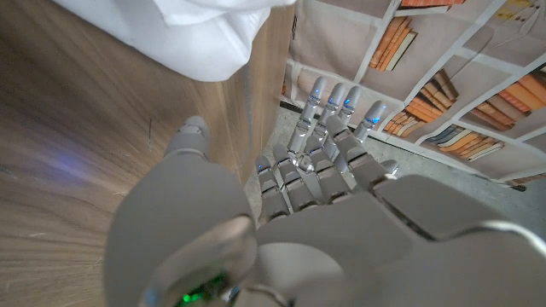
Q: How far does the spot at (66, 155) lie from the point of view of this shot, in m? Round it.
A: ~0.13 m
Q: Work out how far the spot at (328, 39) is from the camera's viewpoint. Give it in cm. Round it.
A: ~52 cm
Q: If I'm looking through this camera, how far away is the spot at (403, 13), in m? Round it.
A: ~0.40 m
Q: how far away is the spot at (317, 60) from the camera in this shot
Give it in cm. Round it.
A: ~59 cm
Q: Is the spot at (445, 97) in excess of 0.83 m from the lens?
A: no
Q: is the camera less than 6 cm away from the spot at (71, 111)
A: no
